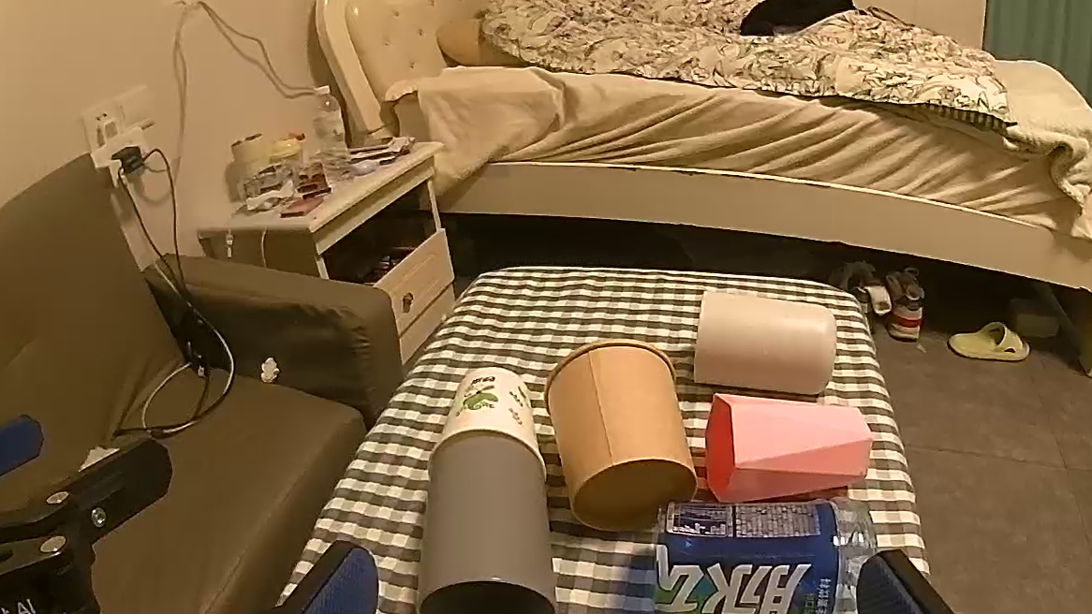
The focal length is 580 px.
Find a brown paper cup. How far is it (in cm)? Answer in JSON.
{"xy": [621, 443], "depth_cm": 30.6}
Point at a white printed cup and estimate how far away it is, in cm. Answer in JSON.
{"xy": [492, 405], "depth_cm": 34.7}
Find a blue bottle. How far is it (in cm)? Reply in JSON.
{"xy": [752, 578], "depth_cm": 25.4}
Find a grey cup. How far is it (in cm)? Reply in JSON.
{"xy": [485, 532], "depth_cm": 26.8}
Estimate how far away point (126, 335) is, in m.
0.731
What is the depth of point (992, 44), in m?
1.911
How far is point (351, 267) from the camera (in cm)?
120.4
